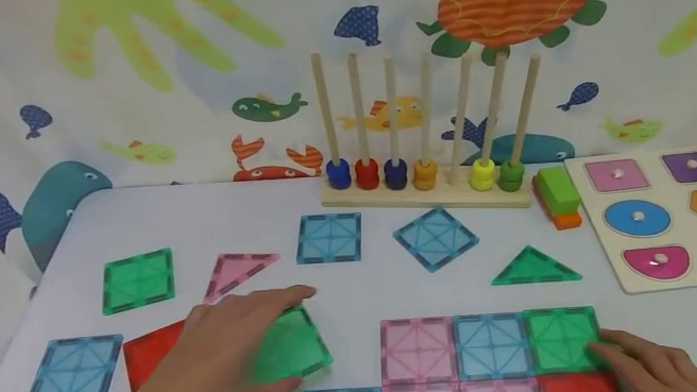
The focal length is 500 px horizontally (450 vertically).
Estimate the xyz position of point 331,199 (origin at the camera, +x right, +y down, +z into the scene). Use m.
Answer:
(-0.020, 0.006, 0.644)

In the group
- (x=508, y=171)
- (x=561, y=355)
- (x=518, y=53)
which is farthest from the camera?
(x=508, y=171)

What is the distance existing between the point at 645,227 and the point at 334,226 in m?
0.373

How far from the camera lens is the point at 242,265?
1.942 feet

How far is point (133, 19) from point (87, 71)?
3.85 inches

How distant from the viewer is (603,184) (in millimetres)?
602

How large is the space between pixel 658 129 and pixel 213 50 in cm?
53.5

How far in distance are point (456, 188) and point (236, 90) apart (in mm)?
290

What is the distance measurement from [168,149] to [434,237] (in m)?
0.349

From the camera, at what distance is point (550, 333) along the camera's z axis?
0.482 meters

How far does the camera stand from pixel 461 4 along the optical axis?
475 millimetres

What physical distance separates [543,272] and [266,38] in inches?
15.76

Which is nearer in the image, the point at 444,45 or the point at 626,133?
the point at 444,45

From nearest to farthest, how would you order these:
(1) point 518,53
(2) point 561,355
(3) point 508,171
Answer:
(2) point 561,355 → (1) point 518,53 → (3) point 508,171

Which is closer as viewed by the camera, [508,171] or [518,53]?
[518,53]

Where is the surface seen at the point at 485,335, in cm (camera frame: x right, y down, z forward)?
(14.1, 16.0, 49.3)

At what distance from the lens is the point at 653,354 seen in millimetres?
413

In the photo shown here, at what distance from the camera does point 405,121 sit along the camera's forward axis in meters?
0.578

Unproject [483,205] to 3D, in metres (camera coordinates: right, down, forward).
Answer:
(0.171, 0.014, 0.613)

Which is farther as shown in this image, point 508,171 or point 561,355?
point 508,171

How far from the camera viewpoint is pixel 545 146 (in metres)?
0.628

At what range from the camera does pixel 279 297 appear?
44.0 centimetres

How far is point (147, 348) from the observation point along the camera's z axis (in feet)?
1.775
